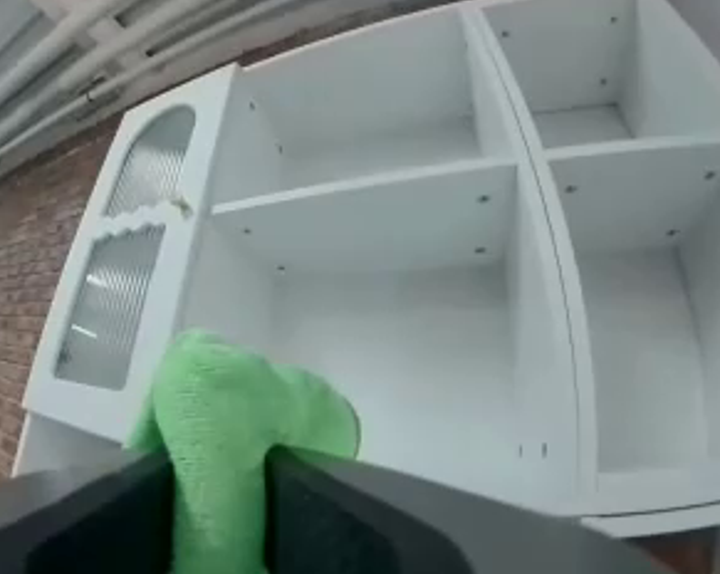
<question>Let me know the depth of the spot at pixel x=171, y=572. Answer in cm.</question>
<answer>~8.5 centimeters.</answer>
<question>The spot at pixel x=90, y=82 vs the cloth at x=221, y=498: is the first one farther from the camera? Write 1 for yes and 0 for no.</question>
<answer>1</answer>
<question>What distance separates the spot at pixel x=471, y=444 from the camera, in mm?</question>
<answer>~525 millimeters.</answer>
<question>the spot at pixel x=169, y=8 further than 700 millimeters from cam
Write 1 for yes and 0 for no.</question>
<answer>1</answer>
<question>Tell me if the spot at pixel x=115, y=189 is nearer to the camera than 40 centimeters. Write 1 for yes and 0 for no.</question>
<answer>0</answer>
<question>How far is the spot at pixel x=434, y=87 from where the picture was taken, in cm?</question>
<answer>~65.2 centimeters.</answer>
